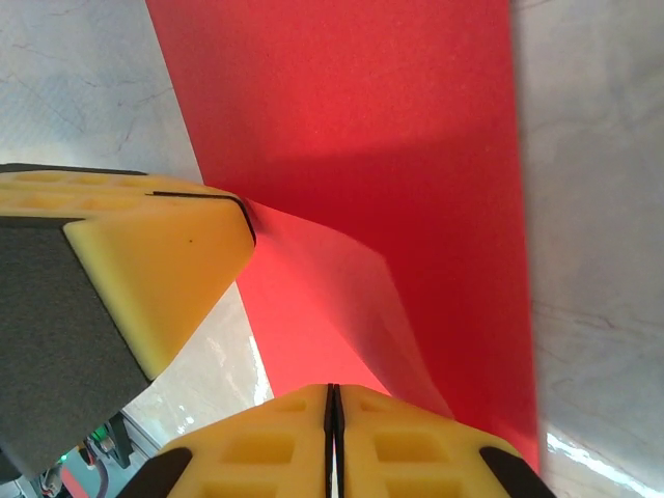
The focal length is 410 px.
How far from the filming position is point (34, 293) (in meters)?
0.070

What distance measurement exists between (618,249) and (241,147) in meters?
0.089

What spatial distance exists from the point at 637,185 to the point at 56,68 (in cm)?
19.4

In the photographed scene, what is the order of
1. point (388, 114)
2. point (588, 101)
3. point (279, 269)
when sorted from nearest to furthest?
point (588, 101) → point (388, 114) → point (279, 269)

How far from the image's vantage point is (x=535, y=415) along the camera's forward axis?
88 millimetres

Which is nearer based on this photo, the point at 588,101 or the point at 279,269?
the point at 588,101

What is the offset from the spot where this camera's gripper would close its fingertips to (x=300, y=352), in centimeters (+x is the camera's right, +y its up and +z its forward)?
(-1.0, 0.2, 4.0)

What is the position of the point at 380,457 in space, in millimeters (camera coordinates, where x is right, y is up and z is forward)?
(9, -35, 69)

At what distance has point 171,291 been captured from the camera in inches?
3.26

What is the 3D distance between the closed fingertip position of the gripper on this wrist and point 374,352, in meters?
0.022

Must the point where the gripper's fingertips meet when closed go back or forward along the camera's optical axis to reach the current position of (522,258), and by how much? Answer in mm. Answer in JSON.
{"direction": "back", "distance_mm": 17}

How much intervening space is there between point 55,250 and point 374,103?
65mm

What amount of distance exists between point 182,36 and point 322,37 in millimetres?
48

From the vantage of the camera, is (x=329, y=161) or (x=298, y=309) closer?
(x=329, y=161)

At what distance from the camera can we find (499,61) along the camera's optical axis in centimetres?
6.6

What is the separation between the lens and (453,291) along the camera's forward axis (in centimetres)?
8.8

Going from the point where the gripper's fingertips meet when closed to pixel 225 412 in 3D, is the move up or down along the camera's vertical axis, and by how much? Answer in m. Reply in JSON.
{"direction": "down", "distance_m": 0.040}

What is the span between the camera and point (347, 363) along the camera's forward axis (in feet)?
0.394

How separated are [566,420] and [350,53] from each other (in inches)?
3.44

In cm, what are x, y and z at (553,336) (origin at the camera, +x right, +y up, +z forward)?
(4.4, -1.7, 7.9)

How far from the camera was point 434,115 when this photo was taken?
76 millimetres

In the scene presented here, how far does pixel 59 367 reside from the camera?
76 mm

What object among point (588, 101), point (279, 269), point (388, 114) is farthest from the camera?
point (279, 269)

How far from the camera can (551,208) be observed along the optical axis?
70 millimetres

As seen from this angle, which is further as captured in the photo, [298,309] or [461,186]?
[298,309]

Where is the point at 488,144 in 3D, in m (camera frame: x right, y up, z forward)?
(0.028, 0.019, 0.072)

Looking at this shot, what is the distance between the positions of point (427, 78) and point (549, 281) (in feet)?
0.143
